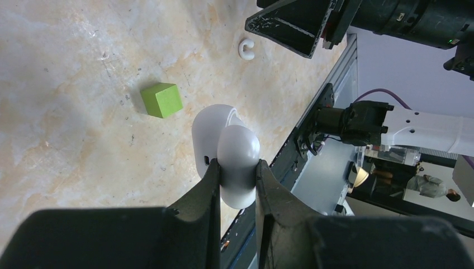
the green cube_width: 33 mm
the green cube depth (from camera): 219 mm
